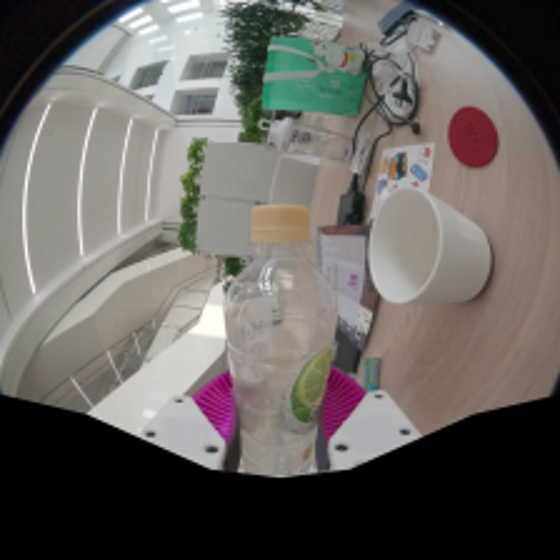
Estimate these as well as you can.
(1) Now determine: point x=223, y=218 or point x=343, y=283, which is farther from the camera?
Solution: point x=223, y=218
(2) How far off is point x=451, y=171 from whoever took this picture? Round it.
Solution: 17 centimeters
(3) From where this photo was taken, how far away is point x=123, y=393? Round it.
Solution: 251 centimeters
(4) Would you say point x=181, y=356 sits under 800 centimeters away from the camera?
Solution: yes
(5) How much deeper does point x=183, y=281 sit in the image than point x=201, y=376? Round it.
Solution: 318 centimeters
(6) Next, the distance between point x=183, y=281 and point x=223, y=218. Round it.
Solution: 440 centimeters
